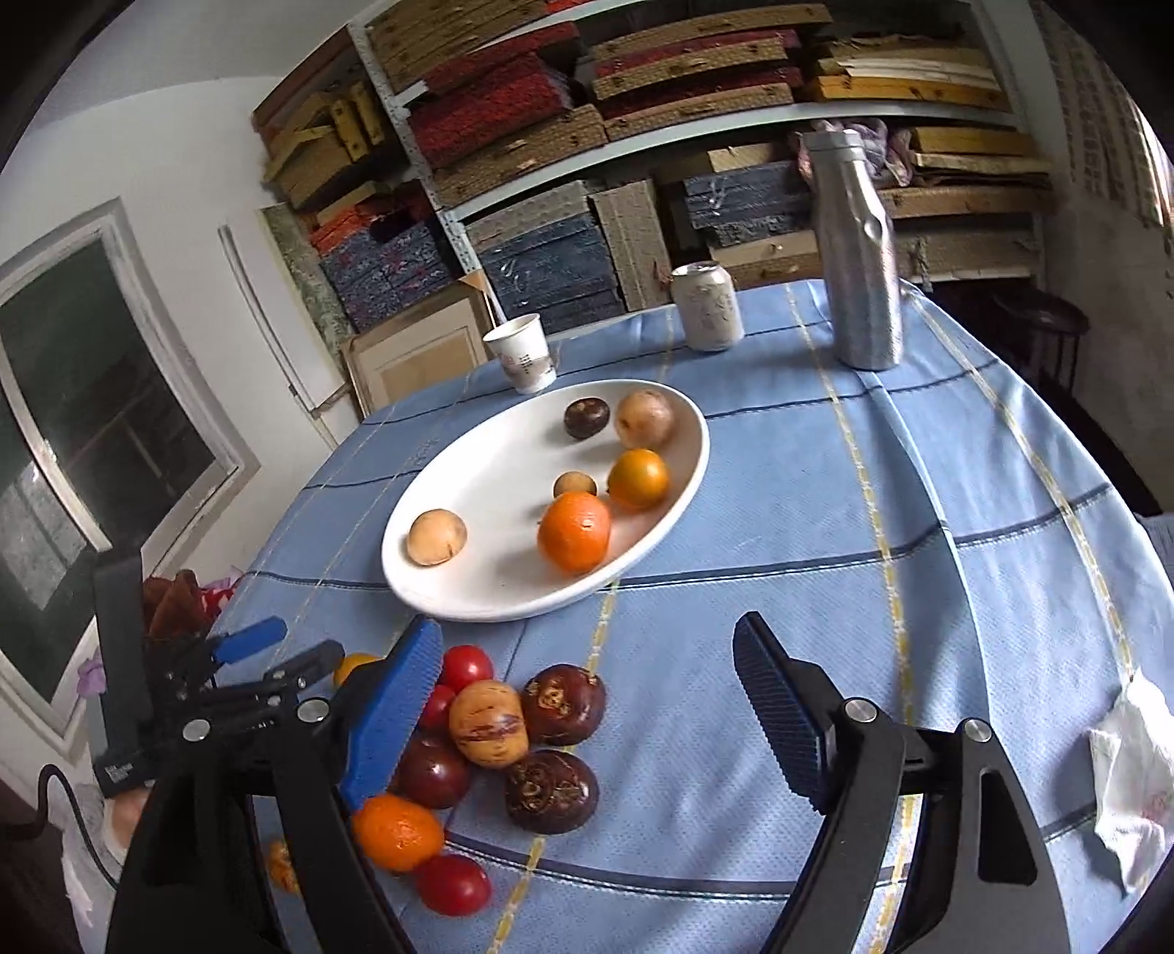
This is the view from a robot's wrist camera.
Carrying the cloth near [808, 478] to the white plate near [441, 580] means a horizontal move to the left in the frame.
In the frame, the cloth near [808, 478] relative to the bright orange near [574, 530] is on the right.
